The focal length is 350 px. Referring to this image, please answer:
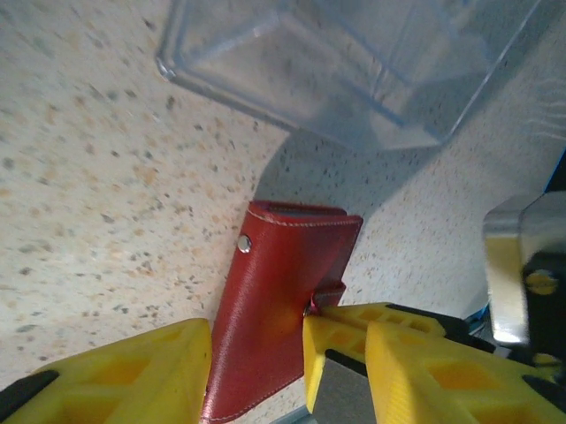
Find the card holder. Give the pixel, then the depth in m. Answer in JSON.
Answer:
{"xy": [275, 291], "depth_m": 0.149}

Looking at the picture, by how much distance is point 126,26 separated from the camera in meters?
0.092

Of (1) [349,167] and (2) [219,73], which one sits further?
(1) [349,167]

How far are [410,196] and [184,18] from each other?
0.193 m

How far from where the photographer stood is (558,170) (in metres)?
0.588

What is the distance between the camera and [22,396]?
56 mm

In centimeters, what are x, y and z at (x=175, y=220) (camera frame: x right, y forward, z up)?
(-3.9, 12.5, -0.3)

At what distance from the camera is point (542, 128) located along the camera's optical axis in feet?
1.352

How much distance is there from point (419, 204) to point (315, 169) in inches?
5.13

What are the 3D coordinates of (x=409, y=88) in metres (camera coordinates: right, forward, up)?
(0.071, 0.192, 0.069)

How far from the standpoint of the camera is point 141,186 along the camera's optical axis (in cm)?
11.2

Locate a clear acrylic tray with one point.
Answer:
(354,70)

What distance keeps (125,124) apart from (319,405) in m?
0.132

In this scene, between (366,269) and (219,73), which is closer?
(219,73)

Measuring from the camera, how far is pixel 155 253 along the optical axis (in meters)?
0.124

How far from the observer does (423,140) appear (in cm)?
22.5

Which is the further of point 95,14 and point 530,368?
point 95,14

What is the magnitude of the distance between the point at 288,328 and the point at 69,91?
0.438 feet

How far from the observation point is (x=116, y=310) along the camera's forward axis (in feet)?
0.402
